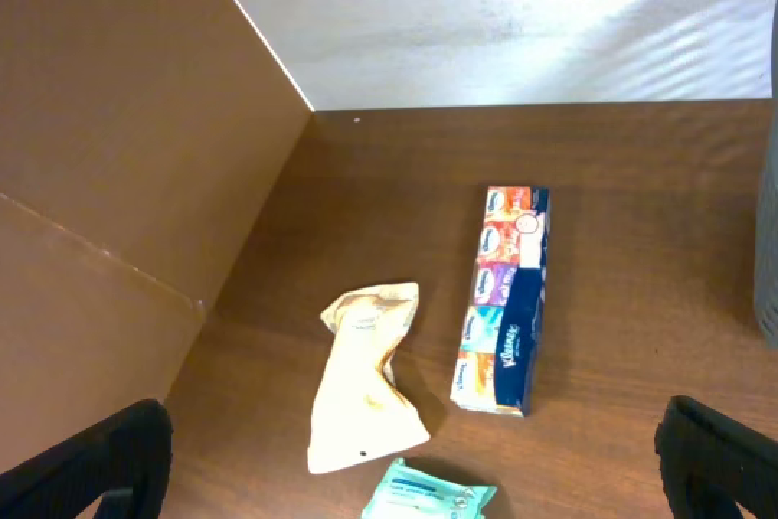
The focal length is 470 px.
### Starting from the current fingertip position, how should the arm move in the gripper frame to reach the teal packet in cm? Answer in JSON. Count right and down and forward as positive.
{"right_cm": -1.9, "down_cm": 33.7, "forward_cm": 23.8}

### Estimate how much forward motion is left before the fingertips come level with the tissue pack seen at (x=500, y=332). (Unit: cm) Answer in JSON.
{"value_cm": 33.8}

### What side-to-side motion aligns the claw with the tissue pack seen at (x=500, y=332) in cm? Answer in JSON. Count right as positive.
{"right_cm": 7.0}

